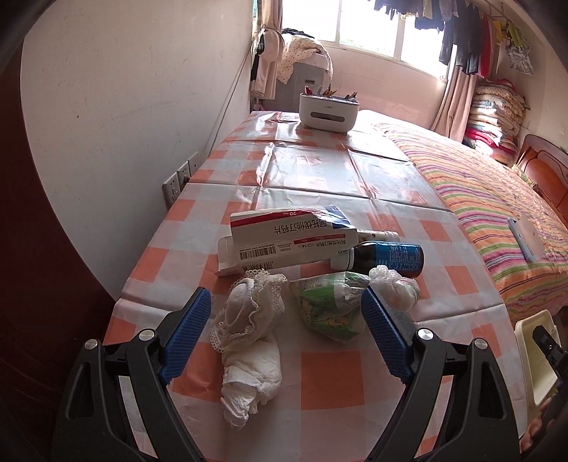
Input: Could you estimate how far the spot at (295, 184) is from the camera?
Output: roughly 397 millimetres
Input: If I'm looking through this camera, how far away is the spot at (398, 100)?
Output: roughly 2083 millimetres
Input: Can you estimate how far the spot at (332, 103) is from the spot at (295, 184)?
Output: roughly 417 millimetres
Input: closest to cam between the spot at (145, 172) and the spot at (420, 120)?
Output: the spot at (145, 172)
